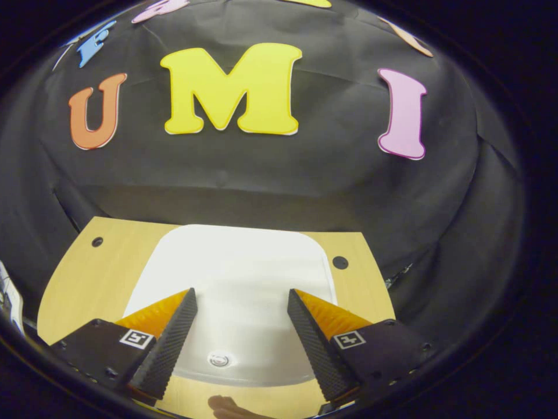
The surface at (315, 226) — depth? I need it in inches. 24.6
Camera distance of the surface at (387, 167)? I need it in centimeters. 44.6
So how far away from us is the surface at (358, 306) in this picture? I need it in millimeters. 412
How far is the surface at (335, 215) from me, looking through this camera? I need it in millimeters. 586
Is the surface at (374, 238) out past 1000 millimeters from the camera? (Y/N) N
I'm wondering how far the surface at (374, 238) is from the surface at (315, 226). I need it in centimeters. 25.9
